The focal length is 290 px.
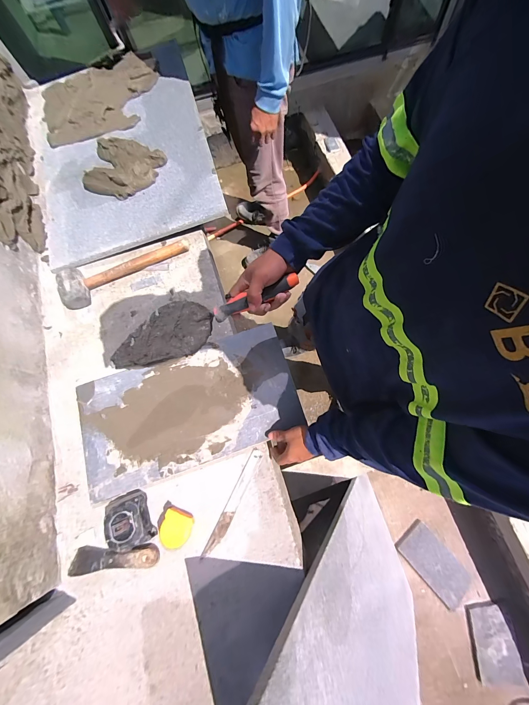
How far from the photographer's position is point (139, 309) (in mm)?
744

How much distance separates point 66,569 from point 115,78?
1.276m

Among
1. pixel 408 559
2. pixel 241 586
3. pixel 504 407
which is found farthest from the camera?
pixel 408 559

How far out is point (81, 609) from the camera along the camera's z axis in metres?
0.617

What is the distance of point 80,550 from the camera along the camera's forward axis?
2.070 feet

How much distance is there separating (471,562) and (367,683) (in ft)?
2.553

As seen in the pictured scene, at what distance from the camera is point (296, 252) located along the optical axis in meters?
0.420

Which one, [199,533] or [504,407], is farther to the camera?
[199,533]

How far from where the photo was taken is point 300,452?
0.551 m

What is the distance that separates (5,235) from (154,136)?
17.92 inches

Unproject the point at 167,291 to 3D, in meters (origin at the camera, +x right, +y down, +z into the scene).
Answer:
(-0.242, -0.165, 0.751)

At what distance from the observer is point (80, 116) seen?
836 millimetres

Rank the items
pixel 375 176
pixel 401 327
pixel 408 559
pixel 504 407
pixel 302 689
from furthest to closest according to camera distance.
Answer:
pixel 408 559 > pixel 302 689 > pixel 375 176 > pixel 401 327 > pixel 504 407

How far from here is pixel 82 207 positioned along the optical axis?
788 mm

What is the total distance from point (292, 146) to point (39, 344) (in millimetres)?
1656

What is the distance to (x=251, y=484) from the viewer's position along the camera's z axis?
0.626 meters

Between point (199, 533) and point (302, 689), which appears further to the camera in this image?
point (199, 533)

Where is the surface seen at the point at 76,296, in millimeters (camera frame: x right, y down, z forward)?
(-438, -140, 711)

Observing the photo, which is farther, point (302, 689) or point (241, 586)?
point (241, 586)

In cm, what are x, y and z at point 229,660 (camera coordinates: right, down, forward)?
(-5.6, 54.7, 56.3)

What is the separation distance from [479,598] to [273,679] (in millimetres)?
1110

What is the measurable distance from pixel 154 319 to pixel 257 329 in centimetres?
26.3

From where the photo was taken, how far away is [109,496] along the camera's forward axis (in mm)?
635
